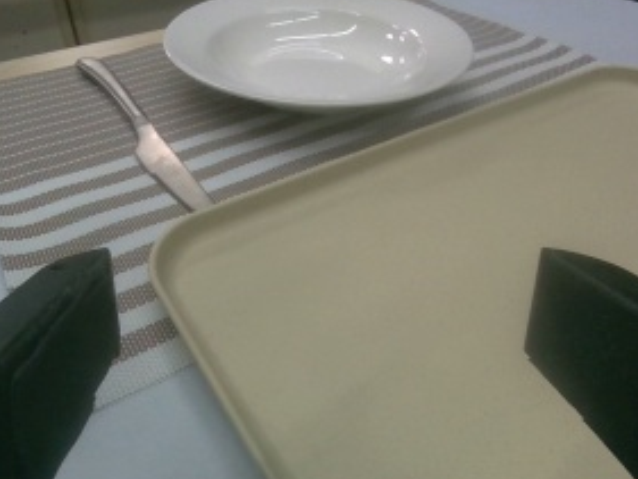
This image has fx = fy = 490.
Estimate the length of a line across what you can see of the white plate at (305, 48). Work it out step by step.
Actual span: about 20.0 cm
Edge pixels: (166, 48), (471, 48)
Span in the image = 471 - 166 = 305 px
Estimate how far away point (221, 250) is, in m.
0.226
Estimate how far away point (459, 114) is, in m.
0.326
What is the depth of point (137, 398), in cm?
17.6
